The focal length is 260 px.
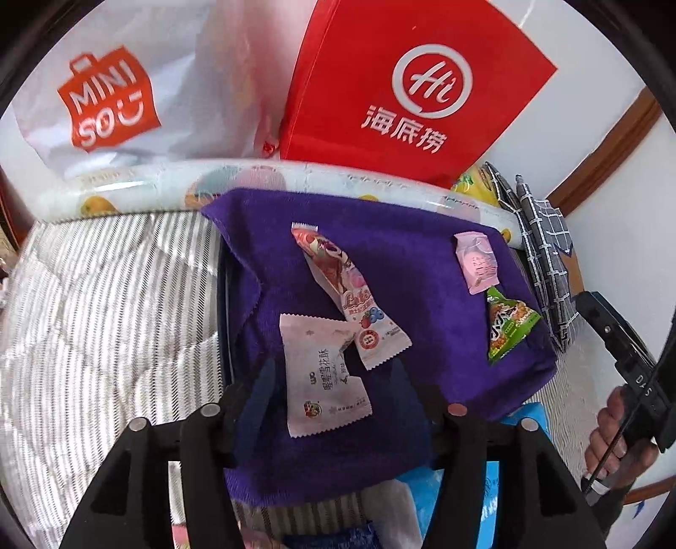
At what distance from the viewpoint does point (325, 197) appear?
0.207 m

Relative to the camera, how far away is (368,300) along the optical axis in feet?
0.613

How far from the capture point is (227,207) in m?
0.164

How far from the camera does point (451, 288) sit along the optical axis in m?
0.249

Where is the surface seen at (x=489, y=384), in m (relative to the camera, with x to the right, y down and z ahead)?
(0.150, 0.087, 0.207)

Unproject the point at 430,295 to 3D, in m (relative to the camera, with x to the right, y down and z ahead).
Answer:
(0.092, 0.002, 0.234)

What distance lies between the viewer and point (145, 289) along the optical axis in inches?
6.09

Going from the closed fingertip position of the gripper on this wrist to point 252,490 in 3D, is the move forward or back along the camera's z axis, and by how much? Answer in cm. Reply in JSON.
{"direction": "back", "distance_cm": 3.9}

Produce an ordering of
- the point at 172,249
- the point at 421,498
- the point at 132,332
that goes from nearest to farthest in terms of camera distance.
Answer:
the point at 421,498 → the point at 132,332 → the point at 172,249

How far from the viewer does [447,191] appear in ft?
0.889

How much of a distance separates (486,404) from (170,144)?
0.347m

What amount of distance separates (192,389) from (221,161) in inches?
6.76

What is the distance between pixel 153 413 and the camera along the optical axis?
120 mm

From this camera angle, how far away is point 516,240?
340 millimetres

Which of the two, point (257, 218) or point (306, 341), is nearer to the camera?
point (306, 341)

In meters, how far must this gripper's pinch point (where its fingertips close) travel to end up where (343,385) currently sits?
0.025

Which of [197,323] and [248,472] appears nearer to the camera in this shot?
[248,472]

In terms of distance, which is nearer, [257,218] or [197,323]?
[197,323]

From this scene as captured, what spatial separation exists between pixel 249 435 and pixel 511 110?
1.167 ft

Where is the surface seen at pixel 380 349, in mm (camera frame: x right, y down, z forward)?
(32, 38, 173)

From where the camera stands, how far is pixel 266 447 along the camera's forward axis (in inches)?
4.87

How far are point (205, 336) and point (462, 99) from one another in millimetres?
313

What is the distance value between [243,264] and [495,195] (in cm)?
43.0

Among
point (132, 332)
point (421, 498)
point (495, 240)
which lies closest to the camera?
point (421, 498)

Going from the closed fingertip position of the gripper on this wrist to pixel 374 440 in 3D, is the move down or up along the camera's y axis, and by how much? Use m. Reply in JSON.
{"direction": "down", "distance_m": 0.060}

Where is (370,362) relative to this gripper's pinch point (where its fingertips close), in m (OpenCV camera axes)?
(0.025, 0.011, 0.038)

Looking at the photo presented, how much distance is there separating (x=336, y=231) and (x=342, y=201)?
1.07 inches
